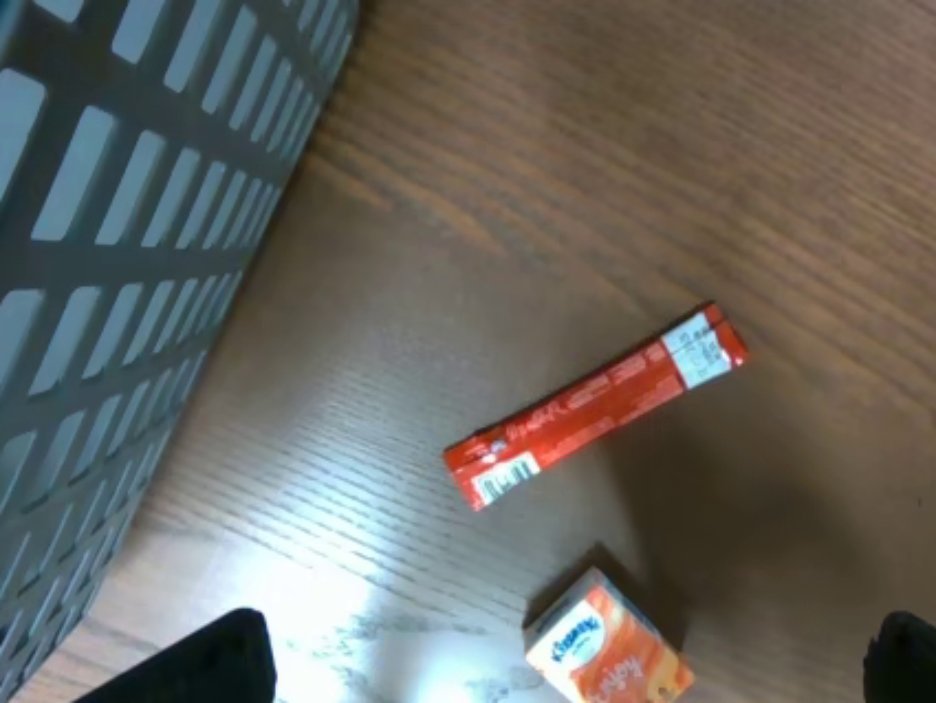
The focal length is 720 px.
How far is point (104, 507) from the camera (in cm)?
25.7
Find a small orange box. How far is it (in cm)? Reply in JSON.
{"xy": [600, 653], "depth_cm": 35.6}
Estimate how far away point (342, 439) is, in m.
0.35
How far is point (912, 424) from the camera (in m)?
0.38
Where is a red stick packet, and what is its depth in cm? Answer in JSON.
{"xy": [699, 351], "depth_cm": 35.8}
